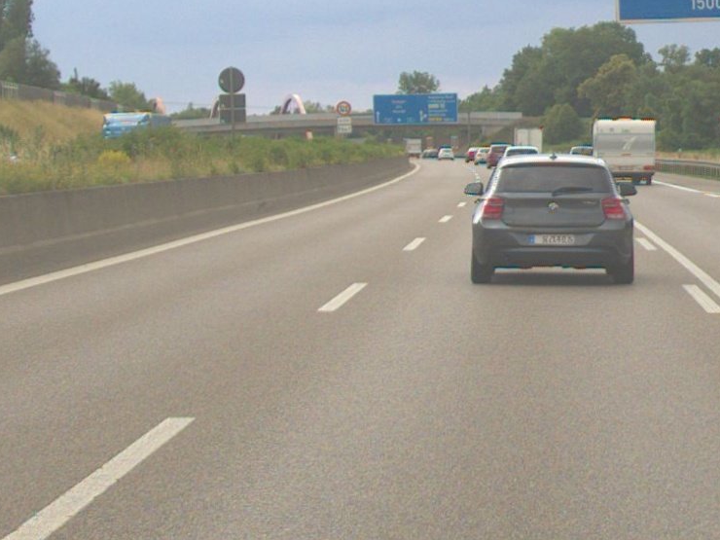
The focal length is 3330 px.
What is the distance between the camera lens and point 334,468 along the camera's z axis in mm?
15585

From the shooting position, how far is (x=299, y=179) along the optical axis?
78.2 m

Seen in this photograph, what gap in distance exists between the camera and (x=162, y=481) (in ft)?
49.6

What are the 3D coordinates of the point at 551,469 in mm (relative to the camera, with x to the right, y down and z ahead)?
(888, 922, 15513)

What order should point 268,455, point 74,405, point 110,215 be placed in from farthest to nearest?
1. point 110,215
2. point 74,405
3. point 268,455

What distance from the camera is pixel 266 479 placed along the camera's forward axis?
1517 cm

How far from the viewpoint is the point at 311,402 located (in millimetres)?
19462

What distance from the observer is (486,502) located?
14080mm

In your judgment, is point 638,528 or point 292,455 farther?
point 292,455

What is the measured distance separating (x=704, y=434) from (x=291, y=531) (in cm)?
469

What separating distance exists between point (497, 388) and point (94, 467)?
5058 millimetres

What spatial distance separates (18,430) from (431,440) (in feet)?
7.63

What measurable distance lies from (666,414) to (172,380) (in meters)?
3.88

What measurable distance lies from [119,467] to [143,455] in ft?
2.04

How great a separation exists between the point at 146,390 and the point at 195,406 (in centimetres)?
94

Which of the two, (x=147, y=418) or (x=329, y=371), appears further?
(x=329, y=371)

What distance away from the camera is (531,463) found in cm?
1575

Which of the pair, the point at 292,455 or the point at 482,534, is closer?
the point at 482,534

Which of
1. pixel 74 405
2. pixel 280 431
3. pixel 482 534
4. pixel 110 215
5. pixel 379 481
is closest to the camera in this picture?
pixel 482 534

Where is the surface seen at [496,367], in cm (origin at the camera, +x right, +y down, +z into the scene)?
(91, 65, 2232)

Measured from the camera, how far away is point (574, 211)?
112 ft

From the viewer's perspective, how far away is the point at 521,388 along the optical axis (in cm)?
2028

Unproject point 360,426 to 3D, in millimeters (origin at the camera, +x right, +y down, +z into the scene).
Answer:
(5, 830, 17811)
